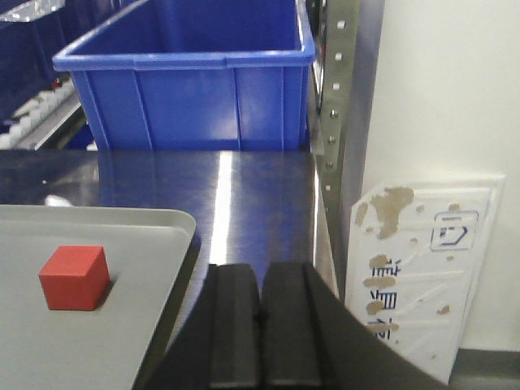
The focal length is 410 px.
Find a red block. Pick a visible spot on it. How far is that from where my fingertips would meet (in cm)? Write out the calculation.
Where the fingertips would meet: pixel (261, 284), depth ~ 12.0 cm
Red block: pixel (75, 278), depth ~ 30.4 cm
Forward = object depth - fingertip depth = 30.4 - 12.0 = 18.4 cm
Right of the fingertips ~ -13.8 cm
Down from the fingertips ~ 4.1 cm
Distance = sqrt(forward**2 + right**2 + down**2) = sqrt(18.4**2 + (-13.8)**2 + 4.1**2) = 23.4 cm
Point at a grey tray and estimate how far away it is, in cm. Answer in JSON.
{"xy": [51, 349], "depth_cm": 29.1}
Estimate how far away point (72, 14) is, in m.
0.949
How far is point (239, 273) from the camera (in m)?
0.108
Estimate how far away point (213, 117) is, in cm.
58.9
